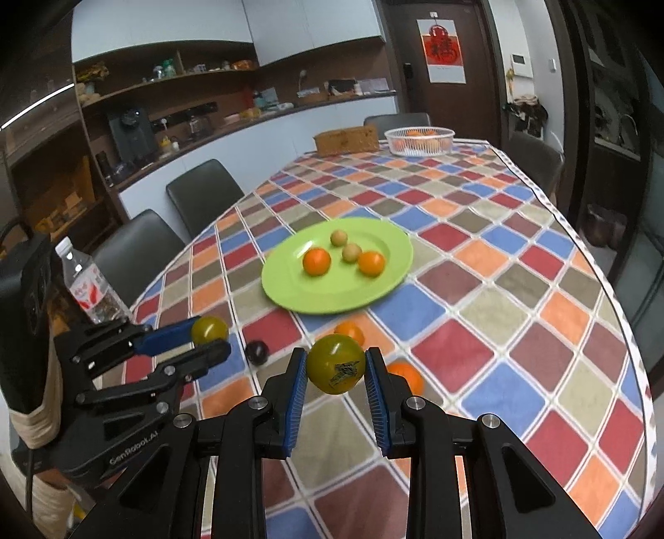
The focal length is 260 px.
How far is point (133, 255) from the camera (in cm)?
70.1
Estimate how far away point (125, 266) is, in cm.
67.3
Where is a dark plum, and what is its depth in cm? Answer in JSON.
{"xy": [256, 353], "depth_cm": 25.9}
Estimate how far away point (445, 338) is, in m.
0.24
